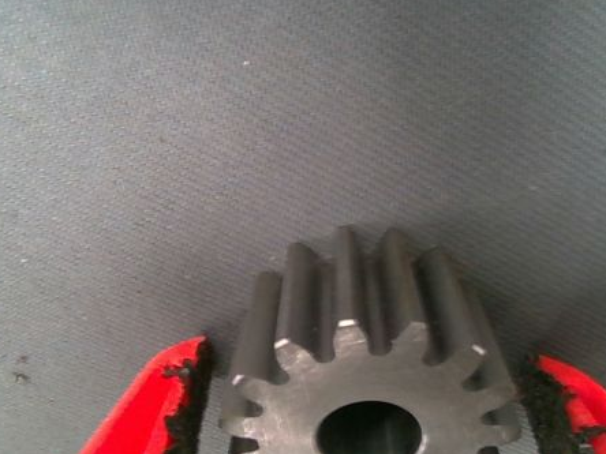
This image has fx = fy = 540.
<question>I'm wondering how far the surface at x=258, y=349 is from the surface at x=386, y=404. Measure in centimeters.</question>
<answer>2.6</answer>
<question>what depth is the surface at x=204, y=44 at
Measure in centimeters.</question>
<answer>7.4</answer>
<question>Could you check which is nearer to the camera, the surface at x=358, y=336 or the surface at x=539, y=336?</question>
<answer>surface at x=358, y=336</answer>
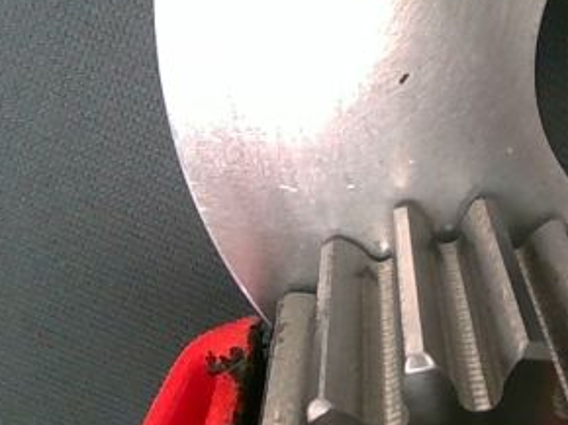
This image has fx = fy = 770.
<question>I'm wondering how far the surface at x=255, y=361 is from the surface at x=218, y=224. Measure in centimeters.</question>
<answer>1.8</answer>
<question>what depth is the surface at x=469, y=288 at
Measure in centimeters.</question>
<answer>8.1</answer>
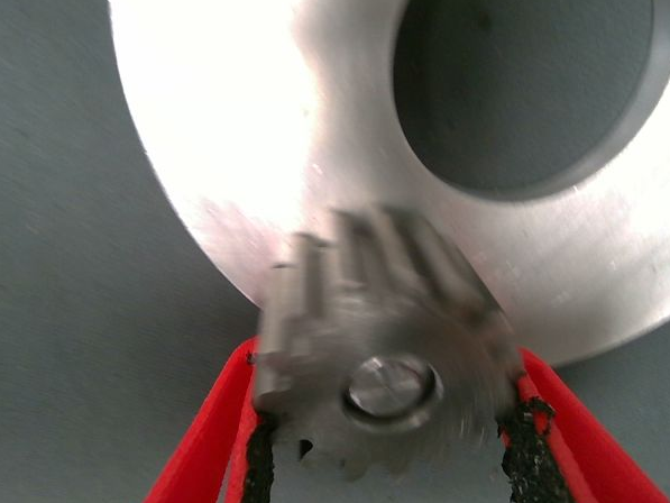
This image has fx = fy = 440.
<question>I'm wondering how far the surface at x=322, y=332 is from the surface at x=300, y=172. Measure in centimeters.</question>
<answer>3.0</answer>
<question>what depth is the surface at x=322, y=332 at
Measure in centimeters.</question>
<answer>6.5</answer>
